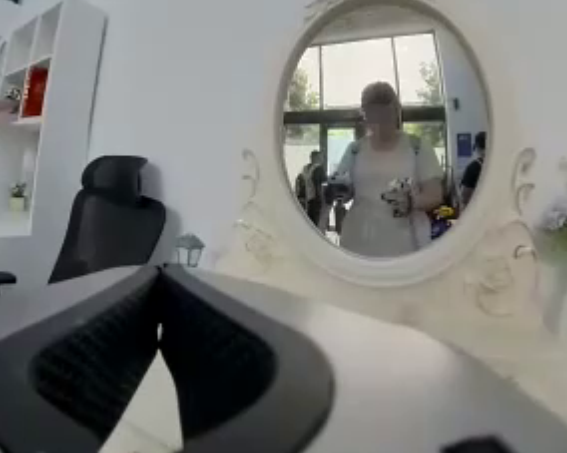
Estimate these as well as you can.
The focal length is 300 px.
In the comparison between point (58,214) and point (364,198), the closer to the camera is point (364,198).
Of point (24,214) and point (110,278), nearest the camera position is point (110,278).
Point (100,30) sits 1087 millimeters from the camera.
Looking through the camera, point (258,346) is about 80 millimeters away.
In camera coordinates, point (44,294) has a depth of 75 millimeters.
